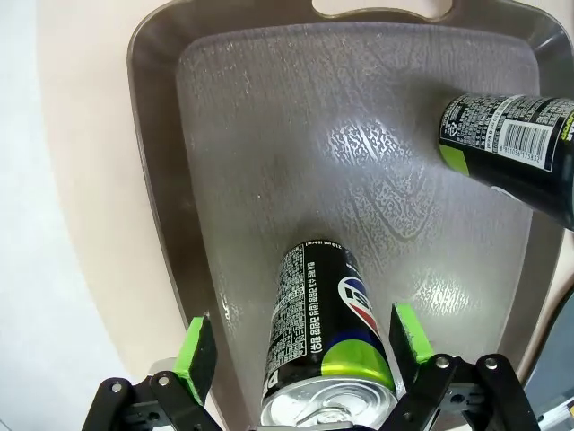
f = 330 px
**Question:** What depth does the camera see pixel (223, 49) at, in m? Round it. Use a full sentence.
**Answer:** Along the camera's viewing axis, pixel (223, 49) is 0.17 m out.

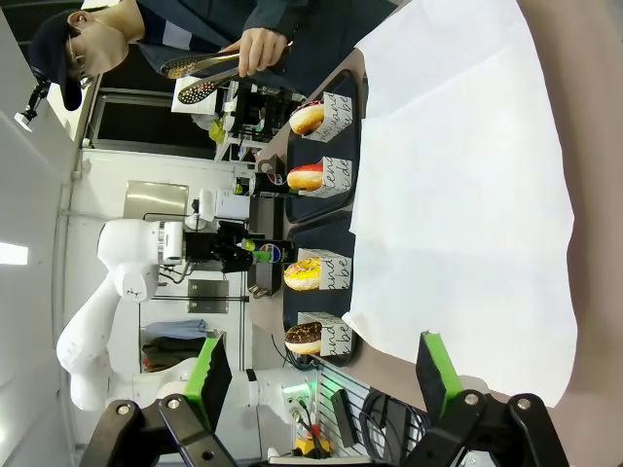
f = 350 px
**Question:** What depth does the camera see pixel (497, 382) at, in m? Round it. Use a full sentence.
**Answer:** Along the camera's viewing axis, pixel (497, 382) is 0.28 m out.

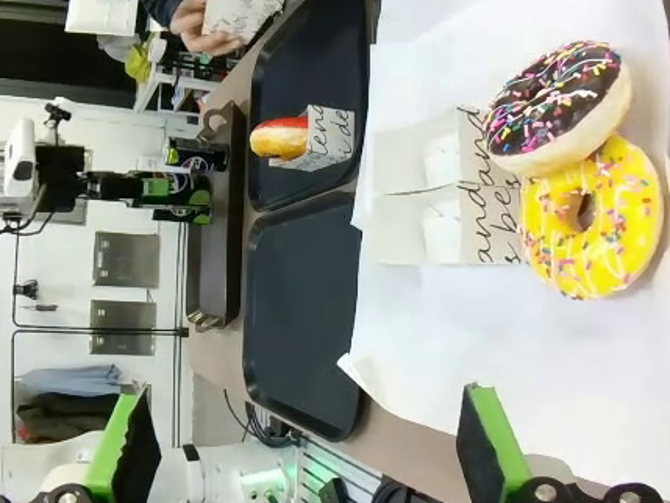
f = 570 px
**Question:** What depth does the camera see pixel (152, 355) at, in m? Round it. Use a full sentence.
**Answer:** Along the camera's viewing axis, pixel (152, 355) is 3.32 m out.

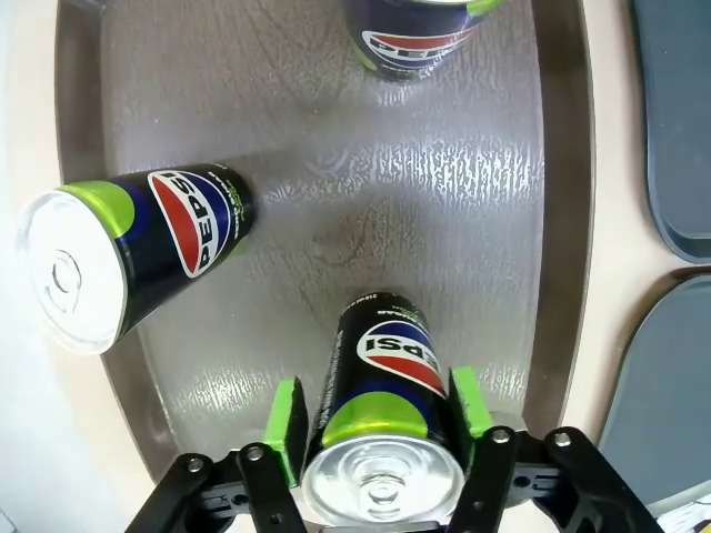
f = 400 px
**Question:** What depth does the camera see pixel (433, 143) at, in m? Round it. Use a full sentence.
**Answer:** Along the camera's viewing axis, pixel (433, 143) is 0.19 m out.

